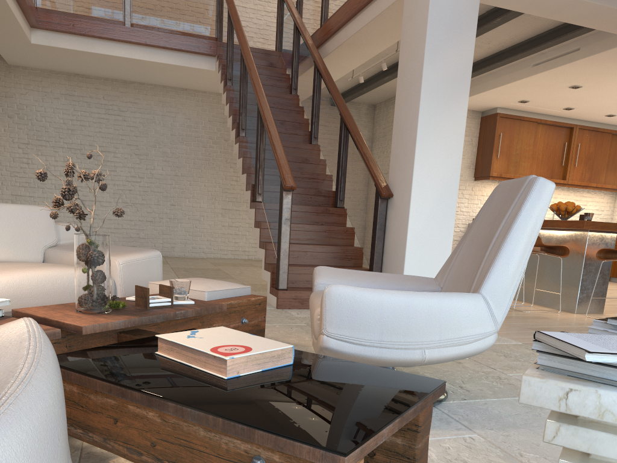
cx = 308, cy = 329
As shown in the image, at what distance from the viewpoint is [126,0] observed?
7190 mm

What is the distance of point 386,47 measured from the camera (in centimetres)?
630

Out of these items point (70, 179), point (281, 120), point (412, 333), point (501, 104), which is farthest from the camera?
point (501, 104)

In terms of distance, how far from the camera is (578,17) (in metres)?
4.83

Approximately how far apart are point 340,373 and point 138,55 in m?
7.59

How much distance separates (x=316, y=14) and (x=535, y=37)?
293 cm

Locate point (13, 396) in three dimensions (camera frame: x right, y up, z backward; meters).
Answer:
(-0.37, -0.08, -0.66)

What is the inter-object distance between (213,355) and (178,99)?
8820mm

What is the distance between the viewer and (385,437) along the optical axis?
1.12 metres

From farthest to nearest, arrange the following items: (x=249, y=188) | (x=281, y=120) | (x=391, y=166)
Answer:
1. (x=281, y=120)
2. (x=249, y=188)
3. (x=391, y=166)

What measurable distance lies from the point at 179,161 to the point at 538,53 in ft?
19.0

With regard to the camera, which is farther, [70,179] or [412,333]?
[412,333]

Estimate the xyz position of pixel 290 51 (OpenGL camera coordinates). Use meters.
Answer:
(-0.26, 3.91, -7.39)

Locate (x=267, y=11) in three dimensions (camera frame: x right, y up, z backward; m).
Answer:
(-0.71, 5.52, -9.14)

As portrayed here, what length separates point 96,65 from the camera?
7.87 m

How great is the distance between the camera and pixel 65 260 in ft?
10.8

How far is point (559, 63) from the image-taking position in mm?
6471

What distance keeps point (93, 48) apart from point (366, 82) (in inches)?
161

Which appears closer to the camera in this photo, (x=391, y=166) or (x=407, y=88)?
(x=407, y=88)

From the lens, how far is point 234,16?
256 inches

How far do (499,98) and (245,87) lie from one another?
4.36m

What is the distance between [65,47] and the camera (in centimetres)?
713

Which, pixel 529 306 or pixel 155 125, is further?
pixel 155 125
